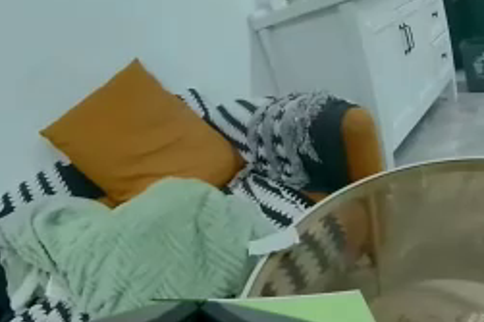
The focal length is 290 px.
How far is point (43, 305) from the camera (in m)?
0.67
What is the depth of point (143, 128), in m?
0.84
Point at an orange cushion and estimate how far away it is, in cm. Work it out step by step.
Location: (128, 135)
Edges: (103, 190), (184, 104)
Size in pixels = sqrt((184 - 103)^2 + (190 - 104)^2) = 118 px
Real size: about 35.9 cm
Distance = focal length * real size / size in pixels = 290 * 35.9 / 118 = 88.2 cm
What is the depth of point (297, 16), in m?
0.99
